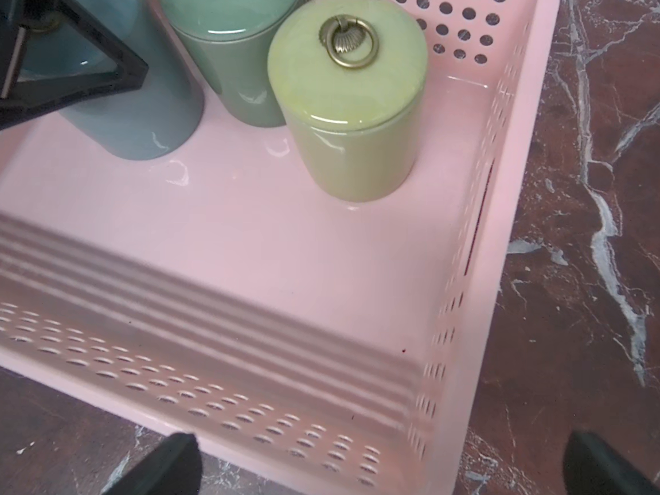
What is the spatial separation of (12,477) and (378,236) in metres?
0.244

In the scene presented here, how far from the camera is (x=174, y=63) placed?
25.6cm

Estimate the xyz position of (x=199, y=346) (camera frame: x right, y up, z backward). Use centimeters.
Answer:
(-7.7, -5.6, -24.9)

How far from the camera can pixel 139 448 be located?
24.1cm

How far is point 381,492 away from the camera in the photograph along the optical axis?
0.147 meters

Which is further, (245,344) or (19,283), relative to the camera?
(19,283)

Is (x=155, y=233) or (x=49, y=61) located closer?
(x=49, y=61)

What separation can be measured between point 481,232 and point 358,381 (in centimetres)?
11.5

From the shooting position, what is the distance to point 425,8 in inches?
9.25

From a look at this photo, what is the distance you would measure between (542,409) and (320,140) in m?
0.187

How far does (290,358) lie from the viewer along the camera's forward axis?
0.239 m

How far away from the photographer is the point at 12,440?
9.96 inches

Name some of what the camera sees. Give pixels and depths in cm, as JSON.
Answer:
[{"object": "yellow-green canister", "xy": [351, 101], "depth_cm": 17.5}]

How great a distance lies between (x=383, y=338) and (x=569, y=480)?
14.4cm

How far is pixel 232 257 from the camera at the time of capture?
0.856ft

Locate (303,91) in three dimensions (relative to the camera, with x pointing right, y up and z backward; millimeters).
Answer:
(-11, 68, -181)

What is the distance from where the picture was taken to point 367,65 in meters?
0.173

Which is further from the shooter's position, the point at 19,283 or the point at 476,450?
the point at 19,283
